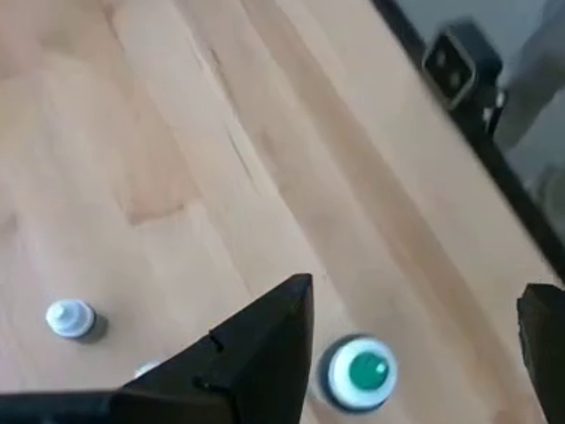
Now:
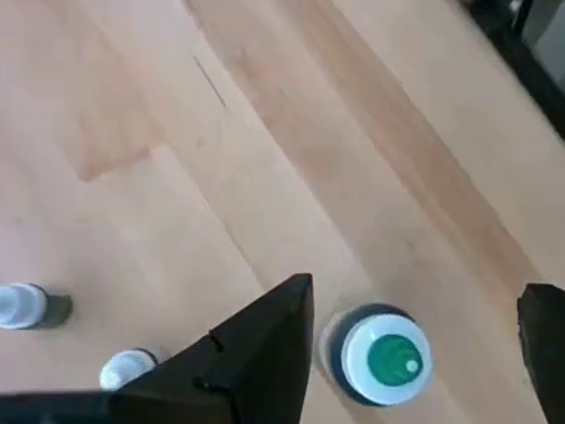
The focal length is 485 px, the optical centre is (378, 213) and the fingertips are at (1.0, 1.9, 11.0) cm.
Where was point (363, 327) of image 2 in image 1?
[346, 347]
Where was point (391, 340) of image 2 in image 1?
[368, 355]
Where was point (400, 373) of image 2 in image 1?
[372, 380]
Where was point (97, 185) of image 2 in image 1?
[140, 230]
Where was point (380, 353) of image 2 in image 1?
[359, 365]
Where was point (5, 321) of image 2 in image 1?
[63, 328]
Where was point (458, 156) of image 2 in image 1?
[435, 231]
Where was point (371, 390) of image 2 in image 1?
[349, 395]
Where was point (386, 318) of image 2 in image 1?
[365, 342]
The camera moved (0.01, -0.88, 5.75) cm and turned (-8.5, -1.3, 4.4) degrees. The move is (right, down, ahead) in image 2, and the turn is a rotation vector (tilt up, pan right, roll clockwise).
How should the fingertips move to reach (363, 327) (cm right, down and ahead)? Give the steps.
Match in image 1: (346, 347)
Lens distortion: small
Without the rotation = (346, 347) rotated by (8.5, 1.3, -4.4) degrees = (365, 274)
Disparity in y = 274 − 327 = -53 px
Pixels from centre = 274 − 213 = 61 px
Depth = (focal length × move down − pixels from centre × move ahead) / disparity = (485 × (-0.88) − 61 × 5.75) / (-53) = (-426.8 − 350.75) / (-53) = -777.55 / (-53) = 14.7 cm
Right of the camera = (x − centre x) × depth / focal length = (363 − 378) × 14.7 / 485 = -0.5 cm
Down from the camera = (y − centre y) × depth / focal length = (327 − 213) × 14.7 / 485 = 3.5 cm
From the fingertips = (right, down, depth) − fingertips = (-0.5, 3.5, 14.7) − (1.0, 1.9, 11.0) = (-1.5, 1.6, 3.7) cm
Between the fingers? no
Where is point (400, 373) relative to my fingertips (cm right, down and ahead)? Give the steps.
Match in image 1: (372, 380)
Lens distortion: small
Without the rotation = (372, 380) rotated by (8.5, 1.3, -4.4) degrees = (393, 303)
Disparity in y = 303 − 373 = -70 px
Pixels from centre = 303 − 213 = 90 px
Depth = (focal length × move down − pixels from centre × move ahead) / disparity = (485 × (-0.88) − 90 × 5.75) / (-70) = (-426.8 − 517.5) / (-70) = -944.3 / (-70) = 13.5 cm
Right of the camera = (x − centre x) × depth / focal length = (400 − 378) × 13.5 / 485 = 0.6 cm
Down from the camera = (y − centre y) × depth / focal length = (373 − 213) × 13.5 / 485 = 4.5 cm
From the fingertips = (right, down, depth) − fingertips = (0.6, 4.5, 13.5) − (1.0, 1.9, 11.0) = (-0.4, 2.6, 2.5) cm
Between the fingers? no
